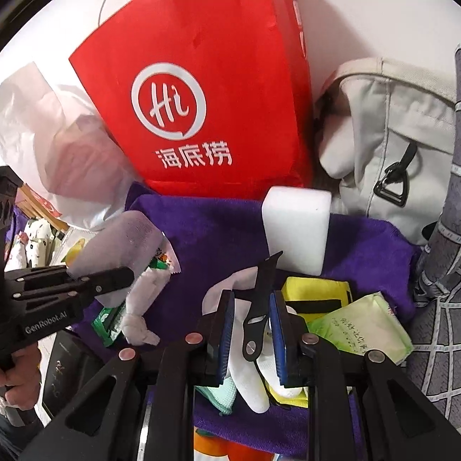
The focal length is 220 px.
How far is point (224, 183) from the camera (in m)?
0.234
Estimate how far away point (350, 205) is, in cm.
21.6
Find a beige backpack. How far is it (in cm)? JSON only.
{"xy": [389, 142], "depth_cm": 14.5}
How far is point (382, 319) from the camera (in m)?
0.117
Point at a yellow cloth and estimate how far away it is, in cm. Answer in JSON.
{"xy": [314, 290], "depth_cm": 17.1}
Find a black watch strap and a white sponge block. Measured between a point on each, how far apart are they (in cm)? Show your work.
Black watch strap: at (257, 311), depth ≈ 16.2 cm
White sponge block: at (296, 230), depth ≈ 16.2 cm
Difference across the image ≈ 6.8 cm
Depth difference = 16.2 − 16.2 = 0.0 cm
Distance = √(difference across the image² + depth difference²) = √(6.8² + 0.0²) = 6.8 cm
